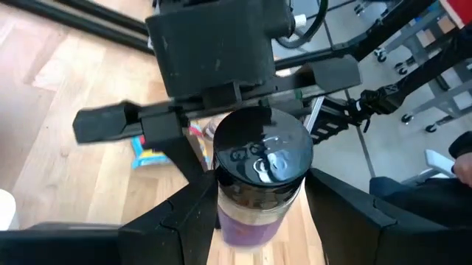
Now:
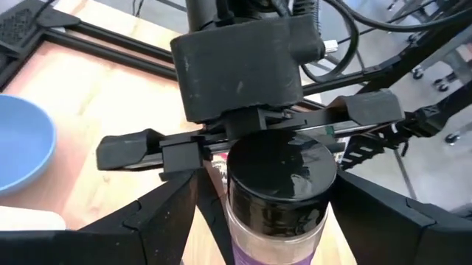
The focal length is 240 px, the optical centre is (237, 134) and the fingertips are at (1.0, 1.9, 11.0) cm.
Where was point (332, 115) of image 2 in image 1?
[300, 80]
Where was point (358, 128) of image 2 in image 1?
[323, 92]
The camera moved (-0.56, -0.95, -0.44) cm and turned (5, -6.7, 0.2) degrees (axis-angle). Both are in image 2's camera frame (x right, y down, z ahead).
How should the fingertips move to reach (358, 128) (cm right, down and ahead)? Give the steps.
Match in image 1: (323, 92)
Lens distortion: small
Without the rotation = (323, 92) rotated by (-5, 6.7, -0.2) degrees = (355, 111)
Shift in y = 111 - 128 = -17 px
Pixels from centre = 111 - 134 = -23 px
Depth = (focal length * move down - pixels from centre * move ahead) / shift = (240 * (-0.95) - (-23) * (-0.44)) / (-17) = (-228 - 10.12) / (-17) = -238.12 / (-17) = 14.0 cm
Right of the camera = (x - centre x) * depth / focal length = (358 - 237) * 14.0 / 240 = 7.1 cm
Down from the camera = (y - centre y) * depth / focal length = (128 - 134) * 14.0 / 240 = -0.3 cm
Offset = (right, down, depth) - fingertips = (7.1, -0.3, 14.0) - (1.0, 1.9, 11.0) = (6.1, -2.2, 3.0) cm
Between the fingers? no
